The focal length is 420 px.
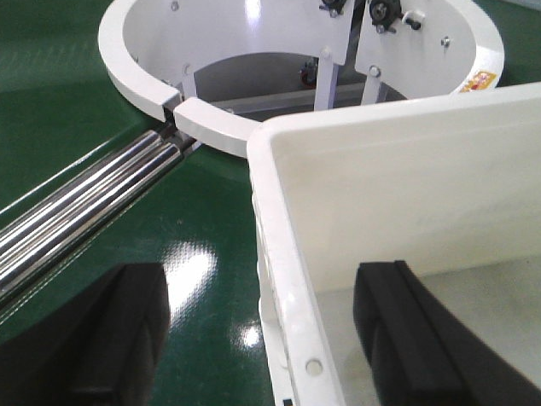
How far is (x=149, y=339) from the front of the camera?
3.87 inches

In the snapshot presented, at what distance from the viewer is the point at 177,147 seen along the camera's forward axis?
0.563 metres

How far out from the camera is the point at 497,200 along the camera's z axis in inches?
13.08

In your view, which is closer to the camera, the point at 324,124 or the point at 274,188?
the point at 274,188

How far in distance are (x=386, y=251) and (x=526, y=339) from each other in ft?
0.465

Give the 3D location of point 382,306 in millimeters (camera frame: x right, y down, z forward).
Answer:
(24, 22, 93)

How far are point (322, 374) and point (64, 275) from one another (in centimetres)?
36.9

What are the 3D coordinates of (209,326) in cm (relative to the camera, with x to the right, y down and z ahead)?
(-5.9, 11.8, 40.8)

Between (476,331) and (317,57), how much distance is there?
79.9 centimetres

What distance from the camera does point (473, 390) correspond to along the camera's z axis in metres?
0.069

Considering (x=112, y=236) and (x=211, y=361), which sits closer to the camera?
(x=211, y=361)

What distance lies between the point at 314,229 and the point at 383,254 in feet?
0.269

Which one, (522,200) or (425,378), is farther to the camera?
(522,200)

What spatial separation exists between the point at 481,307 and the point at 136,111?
0.498 meters

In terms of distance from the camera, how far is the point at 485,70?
593 mm

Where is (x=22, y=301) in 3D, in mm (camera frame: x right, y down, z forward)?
(-253, 100, 431)

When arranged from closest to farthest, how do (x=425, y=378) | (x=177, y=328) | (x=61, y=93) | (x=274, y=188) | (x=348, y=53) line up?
(x=425, y=378), (x=274, y=188), (x=177, y=328), (x=61, y=93), (x=348, y=53)

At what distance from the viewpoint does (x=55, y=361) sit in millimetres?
72

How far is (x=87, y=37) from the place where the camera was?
736 mm

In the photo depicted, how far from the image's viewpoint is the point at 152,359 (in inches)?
4.02

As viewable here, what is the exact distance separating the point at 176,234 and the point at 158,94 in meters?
0.213

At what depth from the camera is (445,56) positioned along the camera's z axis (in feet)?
2.422

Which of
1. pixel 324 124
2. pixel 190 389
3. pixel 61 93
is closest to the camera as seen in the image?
pixel 324 124
